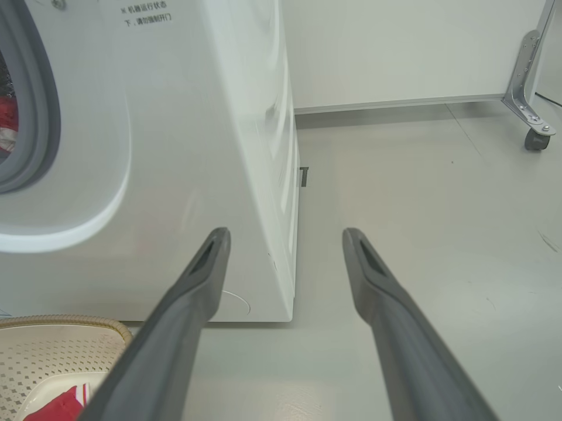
Operator: I'd like the distance from the camera to the big white front-loading washing machine @ x=181, y=147. Tell me briefly.
Robot: From the lens, the big white front-loading washing machine @ x=181, y=147 is about 216 mm away.
Operator: I'd like the distance from the camera to the metal castor bracket @ x=530, y=110. Tell me briefly.
Robot: From the lens, the metal castor bracket @ x=530, y=110 is about 689 mm away.
Operator: I'd like the distance from the camera to the spot at pixel x=554, y=54. Tell me briefly.
Robot: From the lens, the spot at pixel x=554, y=54 is about 1050 mm away.
Operator: I'd like the distance from the camera to the spot at pixel x=60, y=318. Tell me briefly.
Robot: From the lens, the spot at pixel x=60, y=318 is about 332 mm away.
Operator: I'd like the distance from the camera to the spot at pixel x=232, y=208. Tell me briefly.
Robot: From the lens, the spot at pixel x=232, y=208 is about 257 mm away.
